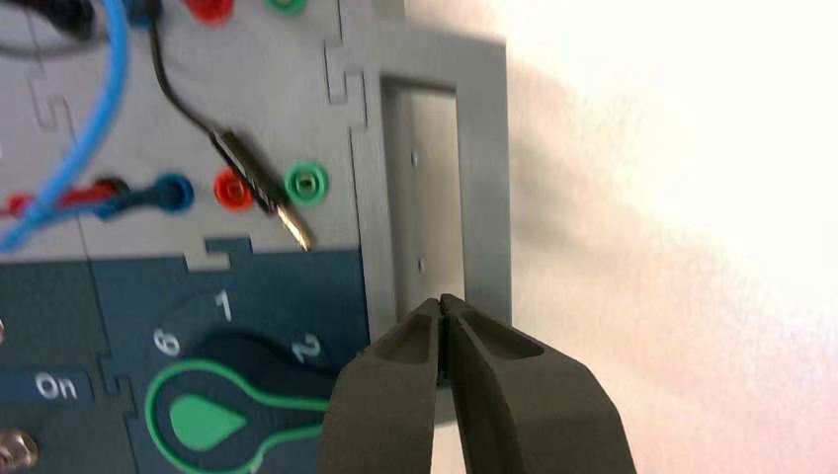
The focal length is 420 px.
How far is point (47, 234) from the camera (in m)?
0.149
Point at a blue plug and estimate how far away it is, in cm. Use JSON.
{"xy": [166, 193], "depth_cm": 13.7}
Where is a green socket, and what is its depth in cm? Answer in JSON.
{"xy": [307, 182], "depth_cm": 13.6}
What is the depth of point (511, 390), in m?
0.075
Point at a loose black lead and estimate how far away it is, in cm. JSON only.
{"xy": [252, 182], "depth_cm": 13.0}
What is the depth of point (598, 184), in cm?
20.7
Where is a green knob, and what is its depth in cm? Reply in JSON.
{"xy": [202, 420], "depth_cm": 13.3}
